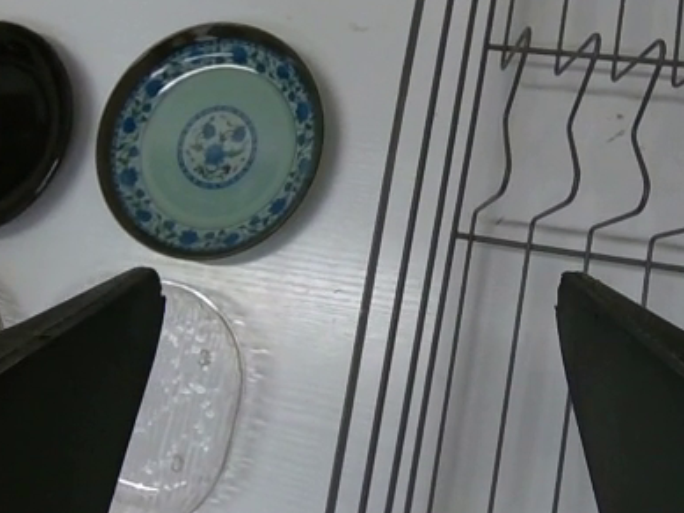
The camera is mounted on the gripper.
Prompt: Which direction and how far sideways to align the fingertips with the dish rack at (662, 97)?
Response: I'd say 16.2cm to the right.

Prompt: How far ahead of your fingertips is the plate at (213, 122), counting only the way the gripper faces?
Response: Around 23.9cm forward.

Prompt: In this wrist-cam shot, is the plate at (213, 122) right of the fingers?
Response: no

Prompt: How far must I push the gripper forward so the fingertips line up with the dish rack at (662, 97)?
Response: It's 21.3cm.

